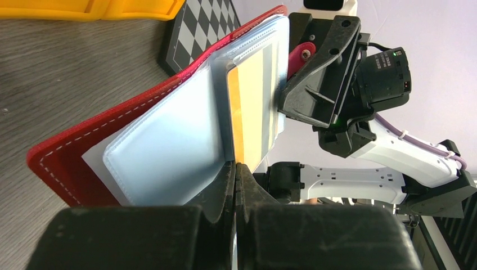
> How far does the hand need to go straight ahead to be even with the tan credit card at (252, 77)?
Roughly 3 centimetres.
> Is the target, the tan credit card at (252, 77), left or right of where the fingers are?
Right.
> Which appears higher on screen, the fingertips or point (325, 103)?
Point (325, 103).
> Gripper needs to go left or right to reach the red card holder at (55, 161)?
Left.
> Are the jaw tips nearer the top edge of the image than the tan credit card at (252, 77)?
No.
